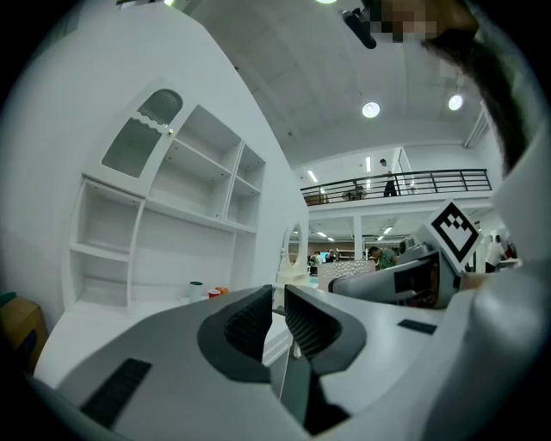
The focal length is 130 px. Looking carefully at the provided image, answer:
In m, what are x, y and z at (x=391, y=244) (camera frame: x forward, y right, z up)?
(5.152, 5.729, -1.137)

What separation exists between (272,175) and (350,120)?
476.1cm

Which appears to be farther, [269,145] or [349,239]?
[349,239]

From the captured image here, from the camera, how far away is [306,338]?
0.072 m

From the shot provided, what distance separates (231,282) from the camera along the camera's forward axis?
0.965 metres

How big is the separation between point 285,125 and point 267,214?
15.032ft

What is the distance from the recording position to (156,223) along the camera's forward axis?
59.3 cm

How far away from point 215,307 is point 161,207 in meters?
0.675

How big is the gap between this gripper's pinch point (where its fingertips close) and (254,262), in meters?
0.841

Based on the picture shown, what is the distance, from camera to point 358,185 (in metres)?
4.150

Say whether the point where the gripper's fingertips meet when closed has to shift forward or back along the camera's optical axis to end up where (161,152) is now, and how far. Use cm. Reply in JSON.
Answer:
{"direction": "forward", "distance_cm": 32.0}

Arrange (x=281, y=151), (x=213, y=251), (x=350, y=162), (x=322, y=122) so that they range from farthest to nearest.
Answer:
(x=350, y=162) > (x=322, y=122) > (x=281, y=151) > (x=213, y=251)

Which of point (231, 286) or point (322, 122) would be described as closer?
point (231, 286)

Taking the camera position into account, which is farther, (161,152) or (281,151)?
(281,151)

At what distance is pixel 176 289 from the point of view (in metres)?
0.637

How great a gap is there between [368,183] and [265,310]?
5377mm

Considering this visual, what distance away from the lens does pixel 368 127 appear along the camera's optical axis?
358.4cm

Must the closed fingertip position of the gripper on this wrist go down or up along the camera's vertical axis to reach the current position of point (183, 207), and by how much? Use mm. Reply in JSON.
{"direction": "up", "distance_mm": 145}

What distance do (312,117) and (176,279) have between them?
557.1cm

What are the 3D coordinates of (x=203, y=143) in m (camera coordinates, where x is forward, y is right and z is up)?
(0.825, -0.545, 0.591)

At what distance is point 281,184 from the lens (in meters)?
1.841

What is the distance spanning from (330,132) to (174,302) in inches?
239.63

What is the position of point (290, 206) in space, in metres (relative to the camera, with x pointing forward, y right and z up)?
(2.022, 0.234, 0.236)

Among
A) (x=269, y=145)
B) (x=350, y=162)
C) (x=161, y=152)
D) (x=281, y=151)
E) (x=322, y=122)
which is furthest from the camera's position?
(x=350, y=162)

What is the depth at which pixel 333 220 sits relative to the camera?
4.339 metres

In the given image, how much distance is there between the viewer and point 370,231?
4939 millimetres

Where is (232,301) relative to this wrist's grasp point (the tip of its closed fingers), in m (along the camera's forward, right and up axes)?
(-0.032, -0.037, -0.002)
